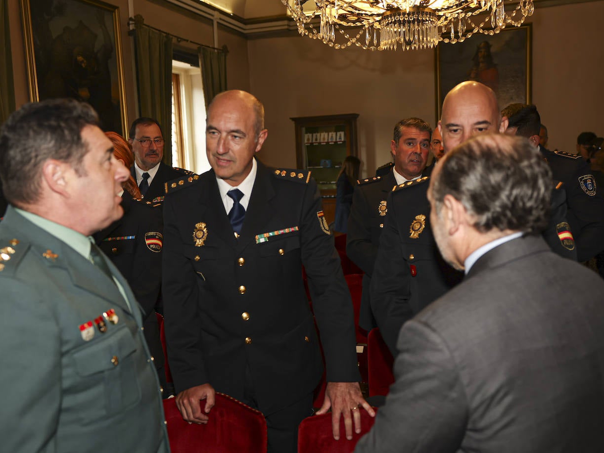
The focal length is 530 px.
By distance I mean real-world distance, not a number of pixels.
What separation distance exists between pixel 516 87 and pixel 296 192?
24.2 feet

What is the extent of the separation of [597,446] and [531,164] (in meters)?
0.54

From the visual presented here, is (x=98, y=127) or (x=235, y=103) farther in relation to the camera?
(x=235, y=103)

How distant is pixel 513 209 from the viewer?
997 millimetres

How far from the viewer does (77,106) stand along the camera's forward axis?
1201 millimetres

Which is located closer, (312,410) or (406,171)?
(312,410)

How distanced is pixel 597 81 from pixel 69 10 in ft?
24.1

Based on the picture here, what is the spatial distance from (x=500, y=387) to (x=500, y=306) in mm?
135

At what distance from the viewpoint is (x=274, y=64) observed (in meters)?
9.52

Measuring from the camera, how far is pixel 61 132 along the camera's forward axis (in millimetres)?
1143

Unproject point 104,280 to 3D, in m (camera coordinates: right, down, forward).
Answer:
(-0.46, 0.13, 1.26)

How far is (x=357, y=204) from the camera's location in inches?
136

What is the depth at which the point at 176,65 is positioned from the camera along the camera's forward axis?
7693 millimetres

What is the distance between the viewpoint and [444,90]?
8623mm

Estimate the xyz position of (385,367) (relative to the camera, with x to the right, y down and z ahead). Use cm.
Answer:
(36, 61, 230)

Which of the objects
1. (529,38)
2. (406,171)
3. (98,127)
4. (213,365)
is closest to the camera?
(98,127)

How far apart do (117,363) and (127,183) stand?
1.65 metres

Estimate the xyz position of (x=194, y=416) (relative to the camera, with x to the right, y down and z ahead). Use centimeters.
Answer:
(-35, 62, 174)

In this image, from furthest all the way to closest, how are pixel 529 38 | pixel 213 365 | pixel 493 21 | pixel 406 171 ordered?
pixel 529 38 > pixel 493 21 > pixel 406 171 > pixel 213 365

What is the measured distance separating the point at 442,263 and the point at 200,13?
702 cm

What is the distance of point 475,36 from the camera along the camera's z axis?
27.5 feet

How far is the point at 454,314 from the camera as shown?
0.92 meters
